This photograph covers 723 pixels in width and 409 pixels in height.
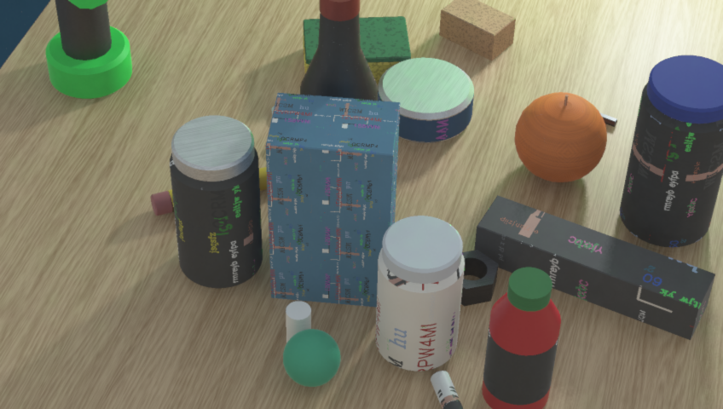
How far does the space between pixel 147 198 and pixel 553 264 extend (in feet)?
1.133

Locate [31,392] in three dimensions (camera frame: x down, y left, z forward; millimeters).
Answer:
(139, 244, 1095)

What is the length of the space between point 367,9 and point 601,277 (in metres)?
0.426

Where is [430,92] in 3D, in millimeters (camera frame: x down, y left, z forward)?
(-98, -61, 1298)

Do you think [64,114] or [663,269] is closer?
[663,269]

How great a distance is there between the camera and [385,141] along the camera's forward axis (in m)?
1.059

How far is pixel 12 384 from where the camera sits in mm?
1100

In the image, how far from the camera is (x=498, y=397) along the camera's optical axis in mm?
1078

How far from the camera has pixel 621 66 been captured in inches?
54.57

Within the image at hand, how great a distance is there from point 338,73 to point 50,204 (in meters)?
0.294

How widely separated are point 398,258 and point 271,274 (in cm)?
14.2

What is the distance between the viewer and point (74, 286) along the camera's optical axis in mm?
1172

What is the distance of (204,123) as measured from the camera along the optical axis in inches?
43.92

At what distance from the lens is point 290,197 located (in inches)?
42.82

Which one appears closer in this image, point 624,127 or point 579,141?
point 579,141

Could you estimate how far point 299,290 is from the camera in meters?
1.157
